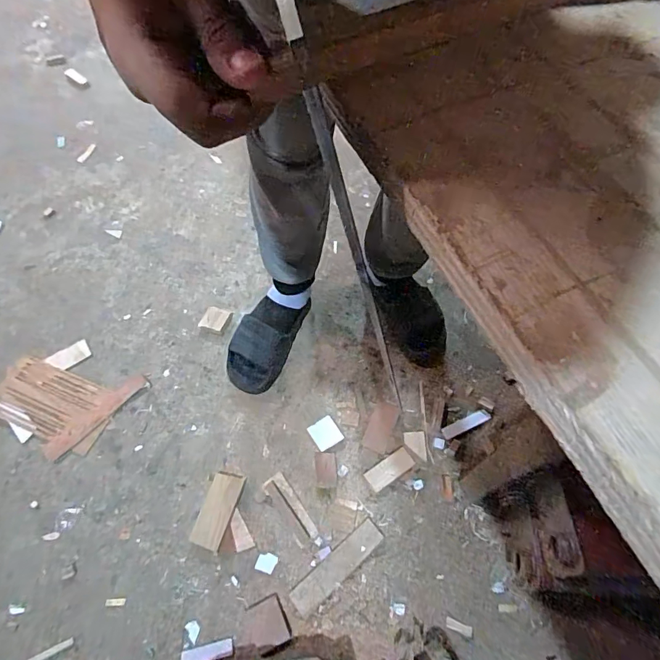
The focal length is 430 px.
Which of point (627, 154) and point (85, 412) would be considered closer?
point (627, 154)

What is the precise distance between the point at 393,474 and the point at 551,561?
0.274 m

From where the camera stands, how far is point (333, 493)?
0.790 m

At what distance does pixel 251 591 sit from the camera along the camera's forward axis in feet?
2.366

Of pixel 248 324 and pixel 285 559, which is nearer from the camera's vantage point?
pixel 285 559

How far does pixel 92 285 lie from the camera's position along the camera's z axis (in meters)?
1.007

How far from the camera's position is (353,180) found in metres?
1.164

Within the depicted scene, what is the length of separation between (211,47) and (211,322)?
2.525 feet

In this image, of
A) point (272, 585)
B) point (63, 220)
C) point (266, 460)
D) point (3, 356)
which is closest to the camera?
point (272, 585)

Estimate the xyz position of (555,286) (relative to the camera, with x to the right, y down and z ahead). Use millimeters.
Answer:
(78, -15, 151)

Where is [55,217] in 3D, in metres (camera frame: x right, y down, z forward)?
(-0.700, -0.287, 1.108)

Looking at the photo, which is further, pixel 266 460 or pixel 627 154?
pixel 266 460

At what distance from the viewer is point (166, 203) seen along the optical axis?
1117 millimetres

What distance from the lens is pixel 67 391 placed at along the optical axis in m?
0.877

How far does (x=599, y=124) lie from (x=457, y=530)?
2.400 feet

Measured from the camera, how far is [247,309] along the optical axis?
96.6 cm

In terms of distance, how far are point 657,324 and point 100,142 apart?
141.1 centimetres

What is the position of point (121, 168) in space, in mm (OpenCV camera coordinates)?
(-563, -438, 1174)

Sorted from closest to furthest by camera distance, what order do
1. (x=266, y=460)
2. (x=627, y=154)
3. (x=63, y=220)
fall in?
(x=627, y=154), (x=266, y=460), (x=63, y=220)

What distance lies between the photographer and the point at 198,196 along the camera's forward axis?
3.701ft

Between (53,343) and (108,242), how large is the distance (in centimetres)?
28.2

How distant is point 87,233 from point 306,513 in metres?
0.861

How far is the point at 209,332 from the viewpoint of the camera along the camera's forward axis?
0.931 metres
